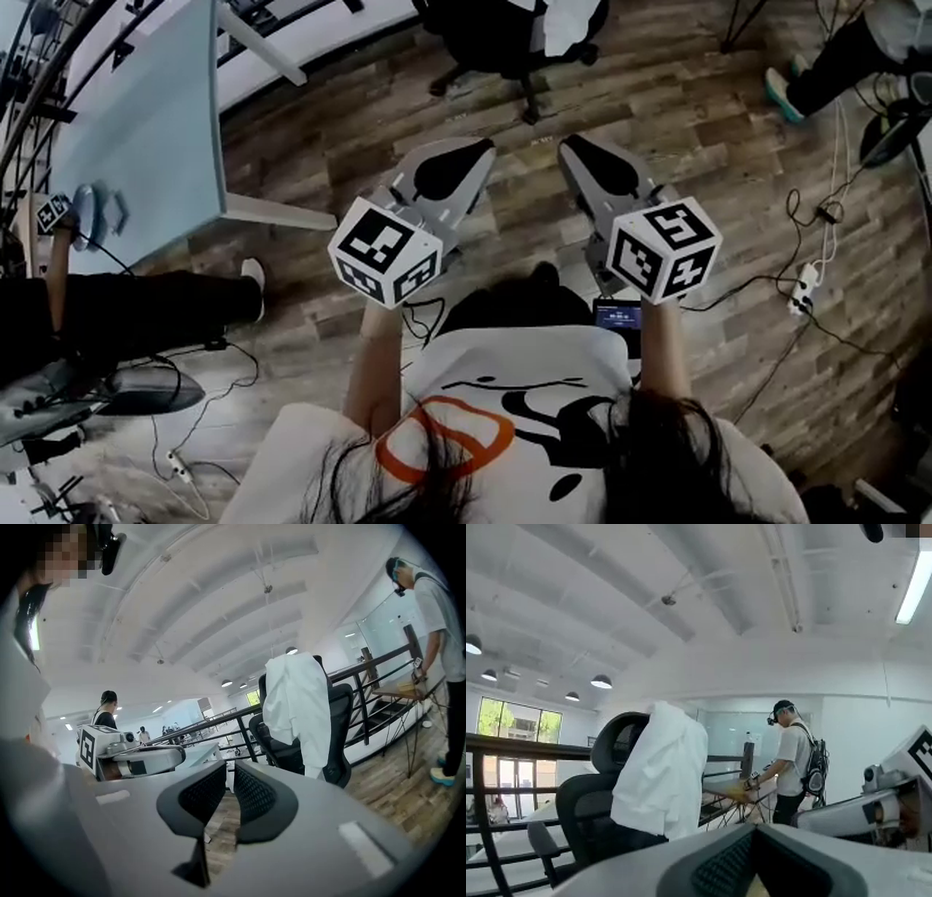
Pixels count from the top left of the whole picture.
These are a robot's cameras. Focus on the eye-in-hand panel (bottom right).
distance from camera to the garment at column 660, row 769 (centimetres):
34
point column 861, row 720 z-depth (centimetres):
184
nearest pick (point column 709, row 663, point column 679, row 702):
point column 709, row 663
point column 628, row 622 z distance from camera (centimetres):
399
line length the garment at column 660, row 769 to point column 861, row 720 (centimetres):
290
